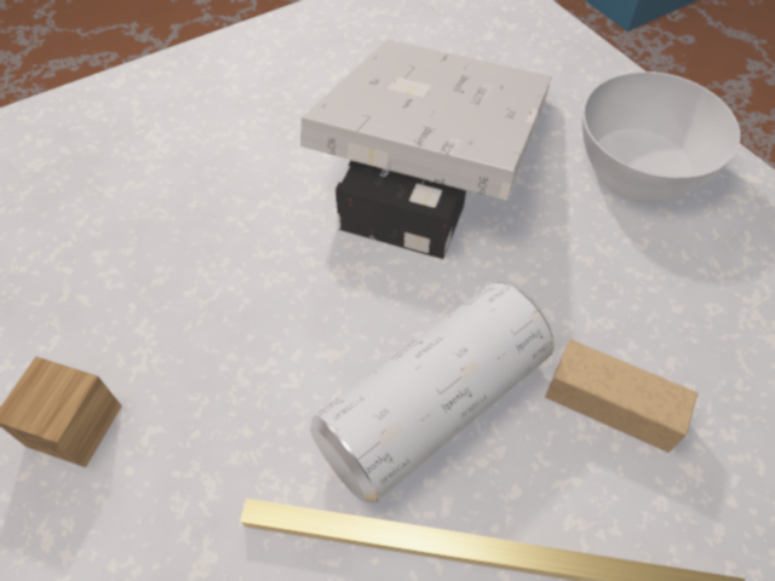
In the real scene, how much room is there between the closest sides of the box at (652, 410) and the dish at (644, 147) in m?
0.13 metres
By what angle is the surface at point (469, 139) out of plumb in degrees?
72°
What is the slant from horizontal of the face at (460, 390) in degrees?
38°
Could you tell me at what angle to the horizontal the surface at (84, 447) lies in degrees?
90°
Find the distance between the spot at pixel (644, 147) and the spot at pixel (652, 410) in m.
0.22 metres
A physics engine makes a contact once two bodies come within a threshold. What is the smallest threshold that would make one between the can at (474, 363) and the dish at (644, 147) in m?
0.12 metres
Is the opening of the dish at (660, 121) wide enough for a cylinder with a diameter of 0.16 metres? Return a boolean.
false
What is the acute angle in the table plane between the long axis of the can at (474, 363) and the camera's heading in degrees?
50°
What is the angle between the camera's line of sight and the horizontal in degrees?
56°
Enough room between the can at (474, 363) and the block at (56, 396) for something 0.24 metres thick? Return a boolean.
false
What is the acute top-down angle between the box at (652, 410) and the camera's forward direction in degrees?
63°
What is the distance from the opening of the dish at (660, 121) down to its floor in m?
0.04 metres
